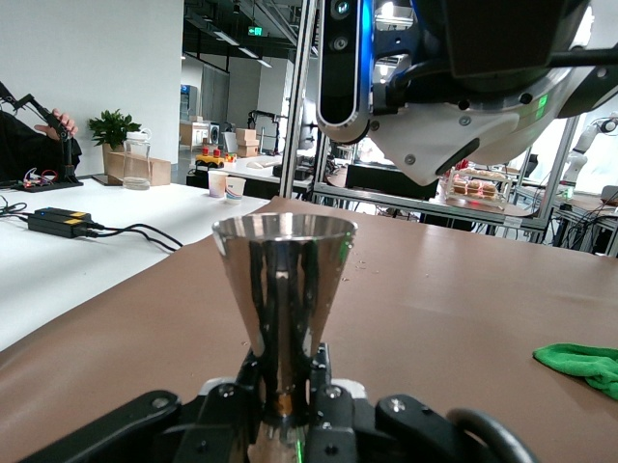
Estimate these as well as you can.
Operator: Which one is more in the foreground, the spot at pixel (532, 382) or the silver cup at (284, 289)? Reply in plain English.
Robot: Looking at the spot at pixel (532, 382) and the silver cup at (284, 289), what sits nearer the lens is the silver cup at (284, 289).
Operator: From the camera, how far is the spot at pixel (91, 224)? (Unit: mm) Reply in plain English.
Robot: The range from the camera to the spot at pixel (91, 224) is 821 mm.
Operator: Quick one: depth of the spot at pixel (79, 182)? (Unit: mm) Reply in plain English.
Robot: The spot at pixel (79, 182) has a depth from the camera of 1262 mm.
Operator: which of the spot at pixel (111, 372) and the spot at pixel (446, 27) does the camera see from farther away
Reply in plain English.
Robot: For the spot at pixel (111, 372) versus the spot at pixel (446, 27), the deeper object is the spot at pixel (111, 372).
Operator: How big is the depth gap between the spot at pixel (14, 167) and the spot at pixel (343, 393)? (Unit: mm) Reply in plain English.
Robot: Subtracting the depth of the spot at pixel (343, 393) from that of the spot at pixel (14, 167) gives 1089 mm.
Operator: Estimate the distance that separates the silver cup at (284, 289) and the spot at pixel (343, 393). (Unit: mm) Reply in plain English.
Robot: A string stretched from the silver cup at (284, 289) to the spot at pixel (343, 393) would measure 40 mm.
